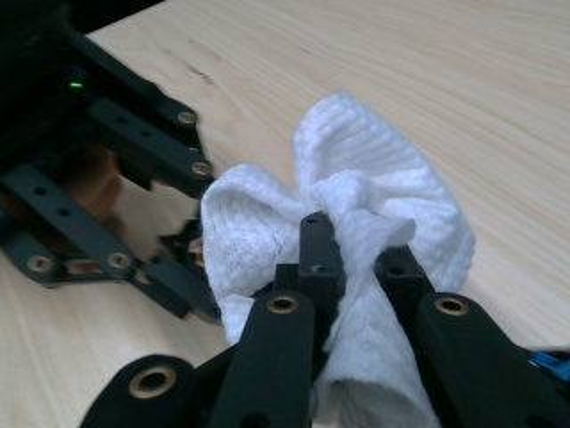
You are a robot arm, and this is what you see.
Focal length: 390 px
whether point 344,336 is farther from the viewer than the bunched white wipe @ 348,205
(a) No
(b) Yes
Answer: a
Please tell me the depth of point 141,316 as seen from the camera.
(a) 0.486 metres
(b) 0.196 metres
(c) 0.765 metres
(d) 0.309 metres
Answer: b
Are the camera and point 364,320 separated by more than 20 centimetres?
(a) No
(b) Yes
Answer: a
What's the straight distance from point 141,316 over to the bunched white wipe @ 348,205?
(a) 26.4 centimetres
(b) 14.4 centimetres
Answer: b
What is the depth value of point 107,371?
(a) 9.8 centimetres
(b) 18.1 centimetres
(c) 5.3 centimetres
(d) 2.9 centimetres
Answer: b
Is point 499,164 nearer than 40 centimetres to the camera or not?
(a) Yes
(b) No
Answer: a
